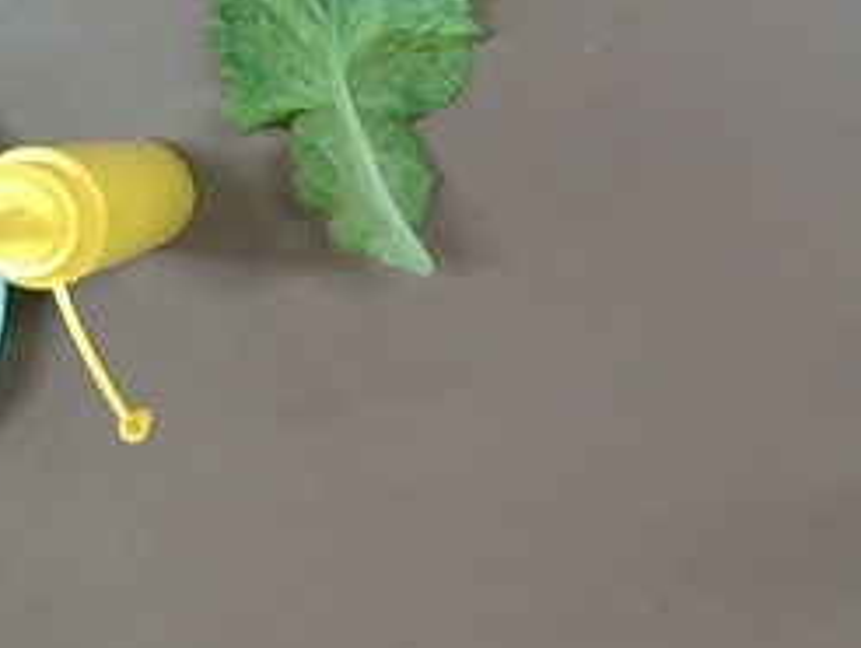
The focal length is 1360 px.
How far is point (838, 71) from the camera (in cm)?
57.7
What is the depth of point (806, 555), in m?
0.620
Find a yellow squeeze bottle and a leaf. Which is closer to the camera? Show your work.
Yellow squeeze bottle: pixel (54, 211), depth ≈ 44.0 cm
Leaf: pixel (348, 26), depth ≈ 55.5 cm
Comparison: 44.0 < 55.5
Answer: yellow squeeze bottle
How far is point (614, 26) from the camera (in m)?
0.574
